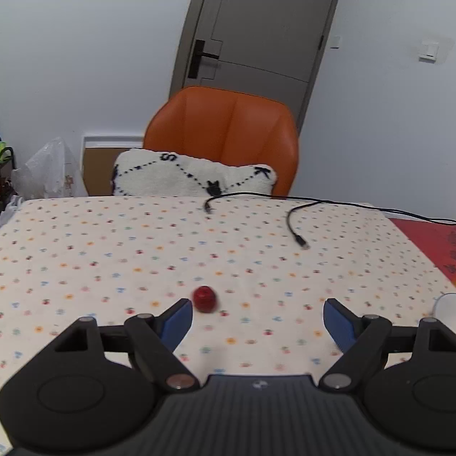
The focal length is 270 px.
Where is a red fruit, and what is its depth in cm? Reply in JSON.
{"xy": [203, 297], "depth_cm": 23.7}
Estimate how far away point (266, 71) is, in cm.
140.0
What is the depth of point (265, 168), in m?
0.758
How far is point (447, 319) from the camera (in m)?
0.280
